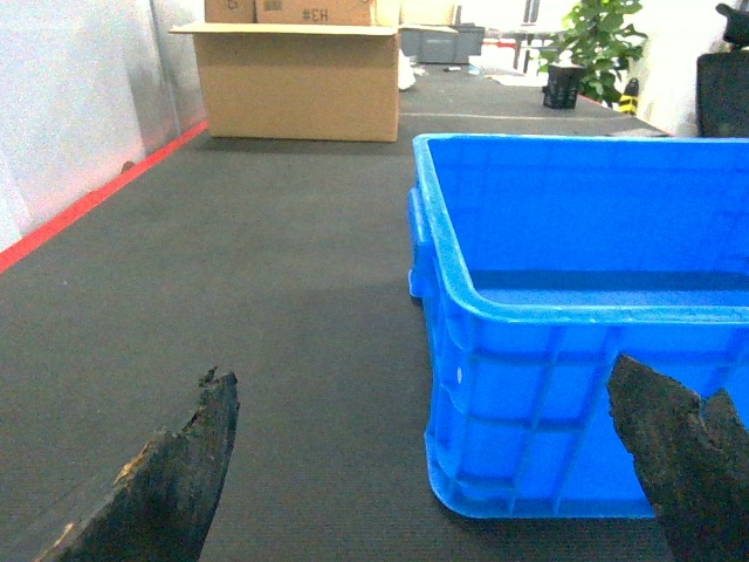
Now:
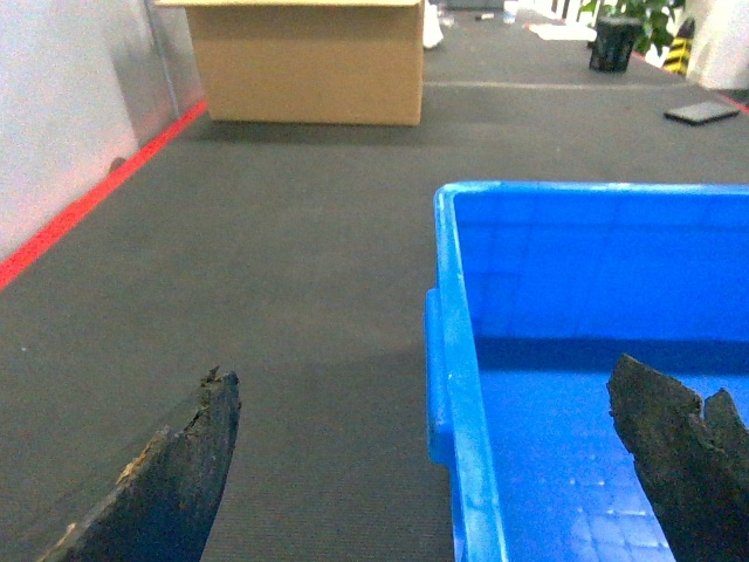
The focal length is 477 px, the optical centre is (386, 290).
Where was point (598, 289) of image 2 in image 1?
[541, 222]
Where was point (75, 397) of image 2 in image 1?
[114, 312]
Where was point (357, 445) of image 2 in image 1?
[354, 335]
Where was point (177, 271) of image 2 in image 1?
[192, 235]
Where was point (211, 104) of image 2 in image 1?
[211, 121]
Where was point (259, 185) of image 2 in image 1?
[258, 180]
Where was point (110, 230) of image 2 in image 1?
[128, 209]
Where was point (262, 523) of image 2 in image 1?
[281, 381]
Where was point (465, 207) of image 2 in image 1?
[437, 150]
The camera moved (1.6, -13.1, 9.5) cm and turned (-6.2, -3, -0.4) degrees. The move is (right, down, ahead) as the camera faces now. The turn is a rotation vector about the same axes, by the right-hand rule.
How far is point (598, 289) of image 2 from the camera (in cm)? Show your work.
Match in image 1: (541, 222)
Lens distortion: small
With the camera's turn undone = (541, 222) rotated by (6.2, 3, 0.4) degrees = (574, 168)
Shift in y = 168 − 289 = -121 px
Pixels from centre = 168 − 290 = -122 px
Depth = (focal length × move down − pixels from centre × move ahead) ÷ shift = (477 × (-13.1) − (-122) × 9.5) ÷ (-121) = (-6248.7 − (-1159)) ÷ (-121) = -5089.7 ÷ (-121) = 42.1 cm
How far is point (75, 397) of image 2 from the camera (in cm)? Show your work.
Match in image 1: (114, 312)
Lens distortion: small
With the camera's turn undone = (114, 312) rotated by (6.2, 3, 0.4) degrees = (146, 259)
Shift in y = 259 − 397 = -138 px
Pixels from centre = 259 − 290 = -31 px
Depth = (focal length × move down − pixels from centre × move ahead) ÷ shift = (477 × (-13.1) − (-31) × 9.5) ÷ (-138) = (-6248.7 − (-294.5)) ÷ (-138) = -5954.2 ÷ (-138) = 43.1 cm
